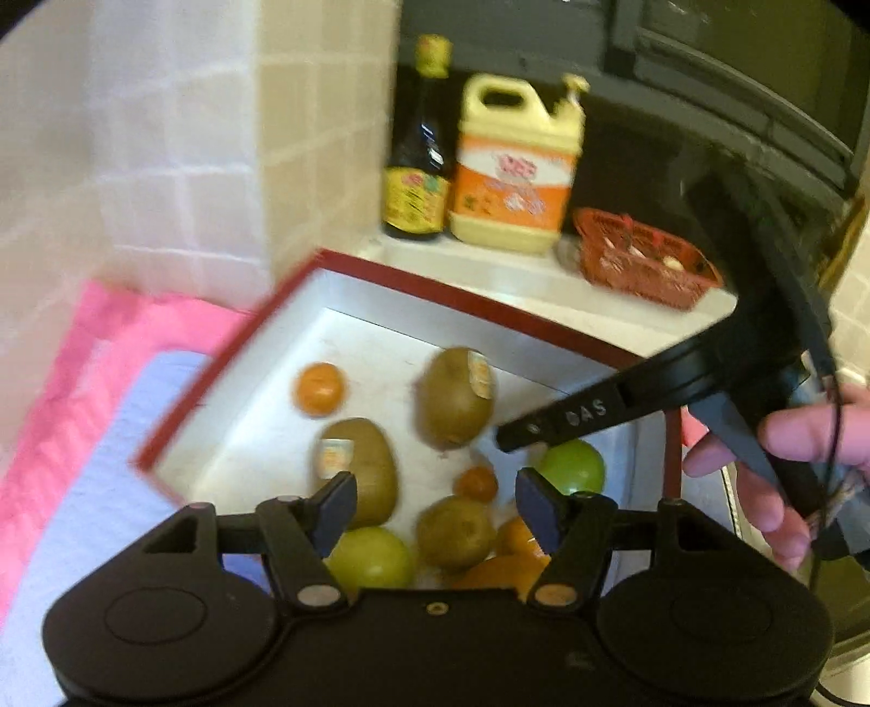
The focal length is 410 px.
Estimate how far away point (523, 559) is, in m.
0.20
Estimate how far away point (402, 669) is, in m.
0.04
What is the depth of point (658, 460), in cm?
24.2
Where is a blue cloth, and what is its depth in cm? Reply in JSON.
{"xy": [110, 507], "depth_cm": 21.4}
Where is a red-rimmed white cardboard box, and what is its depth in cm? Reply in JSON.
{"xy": [234, 445], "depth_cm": 26.0}
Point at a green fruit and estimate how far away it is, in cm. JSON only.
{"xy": [572, 465], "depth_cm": 22.1}
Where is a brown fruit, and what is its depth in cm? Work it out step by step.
Location: (354, 445)
Edges: (346, 419), (364, 525)
Size in pixels = √((364 - 346)² + (525 - 419)²) = 108 px
True size ≈ 6.1 cm
Distance from the camera = focal length × true size / size in pixels = 410 × 6.1 / 108 = 23.2 cm
